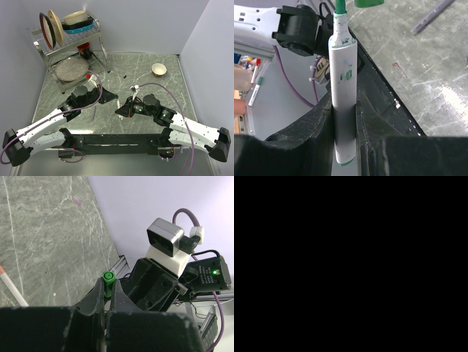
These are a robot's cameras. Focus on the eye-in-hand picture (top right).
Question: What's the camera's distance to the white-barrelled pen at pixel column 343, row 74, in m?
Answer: Looks like 0.105m.

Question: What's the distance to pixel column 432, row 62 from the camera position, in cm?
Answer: It's about 34.3cm away.

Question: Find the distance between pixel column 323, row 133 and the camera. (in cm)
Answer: That's 8.7cm.

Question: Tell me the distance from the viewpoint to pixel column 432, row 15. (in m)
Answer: Estimated at 0.345m.

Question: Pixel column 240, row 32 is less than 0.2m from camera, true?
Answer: No

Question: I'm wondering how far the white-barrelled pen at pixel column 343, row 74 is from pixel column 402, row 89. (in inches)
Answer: Around 11.3in, point to point.

